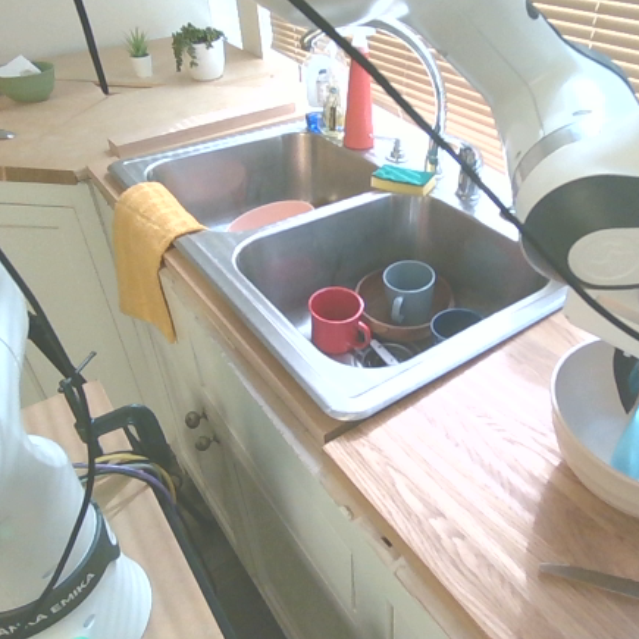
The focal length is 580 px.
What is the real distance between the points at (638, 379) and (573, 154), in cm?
27.8
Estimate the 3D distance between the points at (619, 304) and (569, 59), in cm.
19.4
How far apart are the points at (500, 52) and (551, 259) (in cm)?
14.0
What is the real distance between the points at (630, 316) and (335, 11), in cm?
33.2
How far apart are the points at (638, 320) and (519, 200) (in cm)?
17.8
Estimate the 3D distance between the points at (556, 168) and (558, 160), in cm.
0.5
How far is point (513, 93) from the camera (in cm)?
39.0
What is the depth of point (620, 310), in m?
0.461
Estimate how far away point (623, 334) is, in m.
0.471
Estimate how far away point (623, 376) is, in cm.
51.5
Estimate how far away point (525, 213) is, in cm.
33.4
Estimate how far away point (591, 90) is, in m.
0.358
